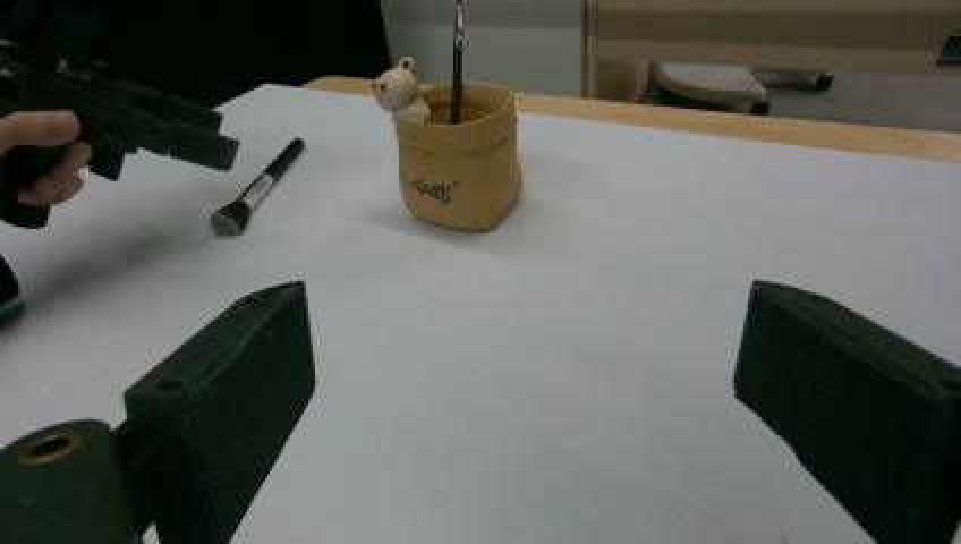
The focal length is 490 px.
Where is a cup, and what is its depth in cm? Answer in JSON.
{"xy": [458, 155], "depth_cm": 29.3}
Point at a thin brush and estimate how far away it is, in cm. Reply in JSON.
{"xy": [456, 44], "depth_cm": 33.2}
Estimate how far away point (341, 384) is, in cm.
24.5
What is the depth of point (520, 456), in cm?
20.3
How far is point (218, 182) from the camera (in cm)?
44.3
